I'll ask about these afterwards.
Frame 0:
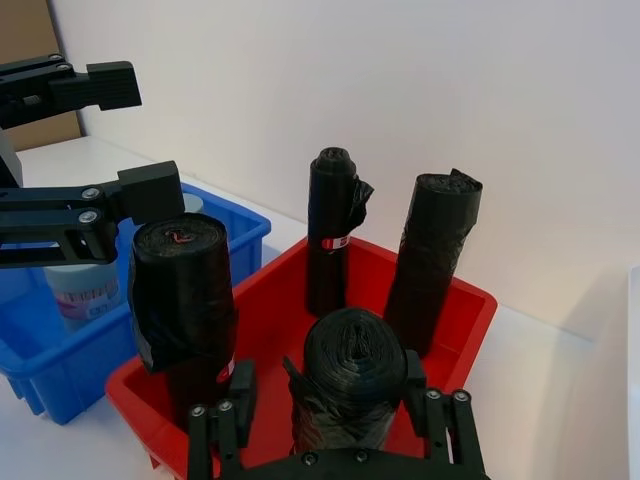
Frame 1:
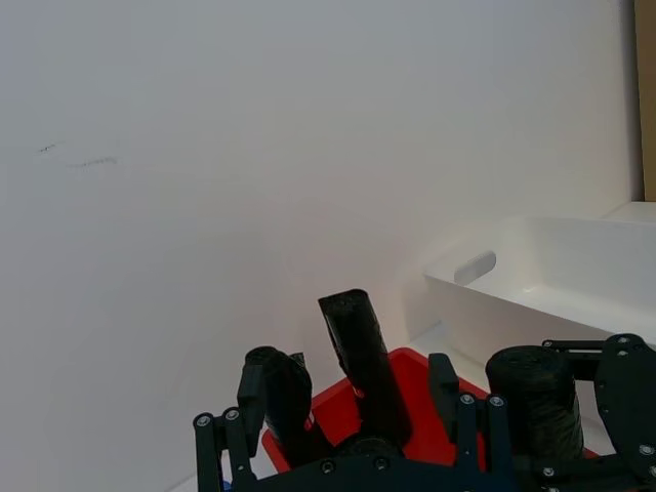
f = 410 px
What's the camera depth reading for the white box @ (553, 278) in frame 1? Around 54.6cm.
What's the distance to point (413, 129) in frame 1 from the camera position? Around 51.5cm.
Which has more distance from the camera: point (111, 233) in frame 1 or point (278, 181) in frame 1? Point (278, 181) in frame 1.
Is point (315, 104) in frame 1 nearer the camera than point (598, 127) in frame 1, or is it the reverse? Point (315, 104) in frame 1.
